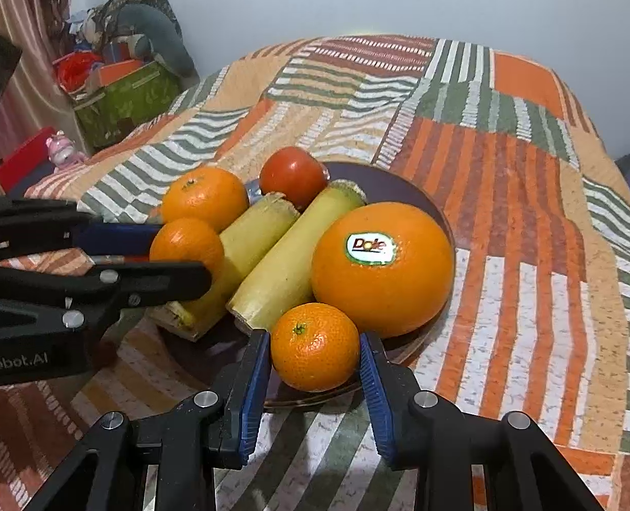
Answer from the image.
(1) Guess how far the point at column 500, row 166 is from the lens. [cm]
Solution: Around 24.7 centimeters.
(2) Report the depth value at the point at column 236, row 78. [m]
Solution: Estimated at 0.449 meters.
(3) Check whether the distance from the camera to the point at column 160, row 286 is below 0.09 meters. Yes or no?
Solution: no
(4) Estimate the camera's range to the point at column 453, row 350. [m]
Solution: The camera is 0.142 meters from the point at column 453, row 350.
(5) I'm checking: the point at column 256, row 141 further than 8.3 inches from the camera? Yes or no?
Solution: yes
